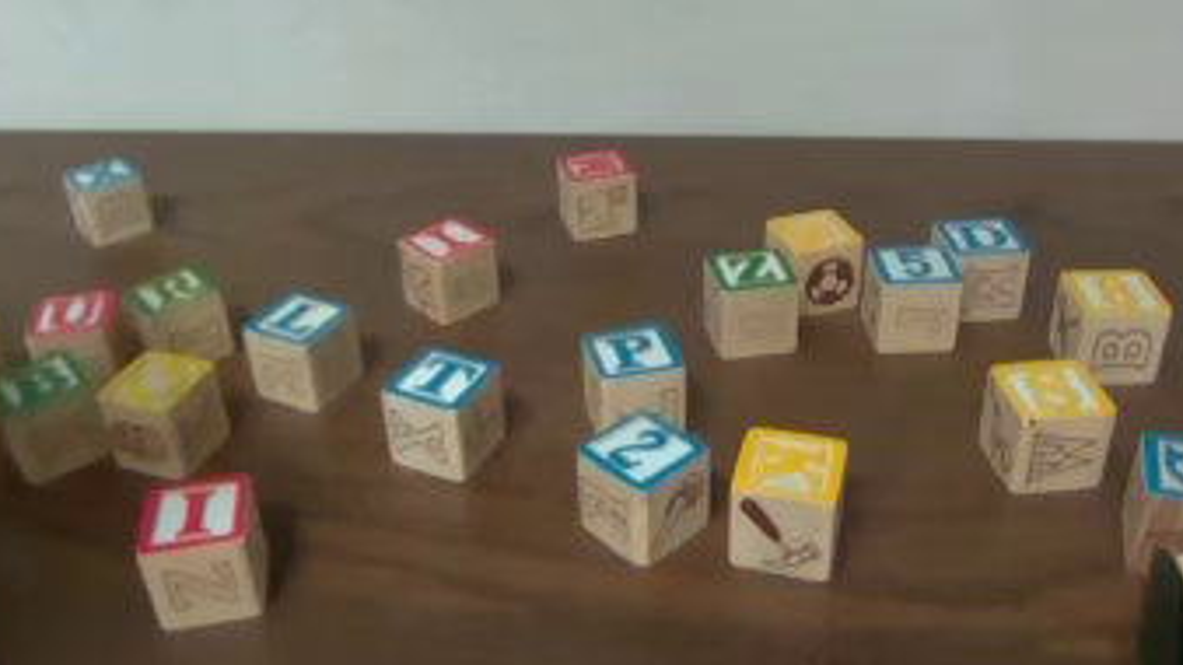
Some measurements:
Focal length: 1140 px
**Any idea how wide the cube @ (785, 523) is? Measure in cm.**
Roughly 3cm.

